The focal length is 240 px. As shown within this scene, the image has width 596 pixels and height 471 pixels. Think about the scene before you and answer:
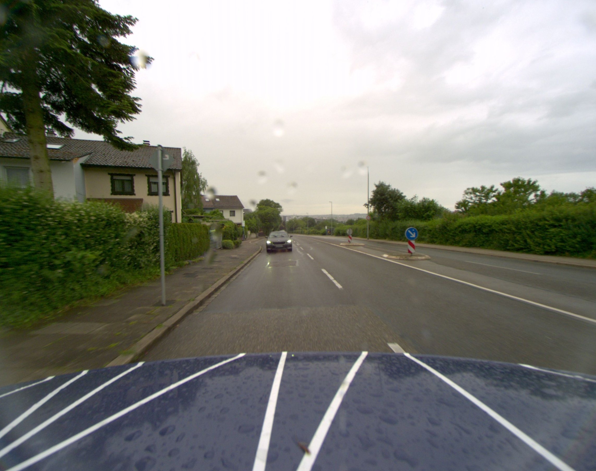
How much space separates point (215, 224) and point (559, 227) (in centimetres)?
2160

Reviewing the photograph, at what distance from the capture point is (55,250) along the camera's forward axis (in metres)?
3.97

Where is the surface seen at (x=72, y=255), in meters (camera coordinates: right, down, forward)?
(-4.54, 0.39, 4.52)

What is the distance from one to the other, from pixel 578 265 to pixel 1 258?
17381mm

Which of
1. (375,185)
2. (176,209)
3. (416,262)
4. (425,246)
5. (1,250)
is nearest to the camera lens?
(1,250)

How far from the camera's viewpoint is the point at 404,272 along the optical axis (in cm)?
881

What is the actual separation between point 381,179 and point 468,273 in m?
27.3

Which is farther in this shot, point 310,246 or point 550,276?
point 310,246

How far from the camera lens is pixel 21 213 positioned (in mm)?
3589

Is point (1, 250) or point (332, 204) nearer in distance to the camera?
point (1, 250)

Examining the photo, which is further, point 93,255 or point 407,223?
point 407,223

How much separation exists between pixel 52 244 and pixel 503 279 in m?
11.4

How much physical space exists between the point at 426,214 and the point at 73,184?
30.5 m

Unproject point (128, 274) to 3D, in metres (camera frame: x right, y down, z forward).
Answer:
(-4.60, 1.06, 6.18)

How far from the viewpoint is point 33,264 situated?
12.2ft

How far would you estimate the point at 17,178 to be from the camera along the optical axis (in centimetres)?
1295

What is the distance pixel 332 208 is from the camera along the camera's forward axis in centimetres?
7205

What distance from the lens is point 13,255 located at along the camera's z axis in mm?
3427

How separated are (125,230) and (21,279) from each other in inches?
99.2

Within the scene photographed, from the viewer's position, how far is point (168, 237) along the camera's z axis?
860 cm

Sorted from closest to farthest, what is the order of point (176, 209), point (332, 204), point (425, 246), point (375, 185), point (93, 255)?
point (93, 255), point (176, 209), point (425, 246), point (375, 185), point (332, 204)

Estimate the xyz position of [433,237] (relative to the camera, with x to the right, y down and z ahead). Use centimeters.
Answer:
(1220, 17, 2235)

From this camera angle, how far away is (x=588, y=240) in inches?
448
